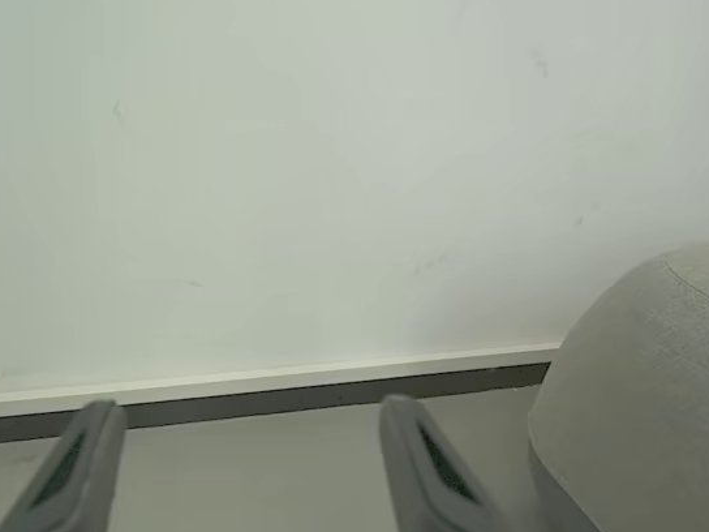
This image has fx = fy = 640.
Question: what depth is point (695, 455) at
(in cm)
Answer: Approximately 50.7 centimeters.

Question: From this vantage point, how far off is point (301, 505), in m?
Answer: Approximately 0.678 meters.

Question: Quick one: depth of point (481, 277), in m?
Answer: Approximately 0.834 meters.

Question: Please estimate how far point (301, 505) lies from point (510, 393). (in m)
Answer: Approximately 0.374 meters.

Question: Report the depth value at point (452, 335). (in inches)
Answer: Approximately 34.1 inches.

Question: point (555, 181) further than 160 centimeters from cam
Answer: No.

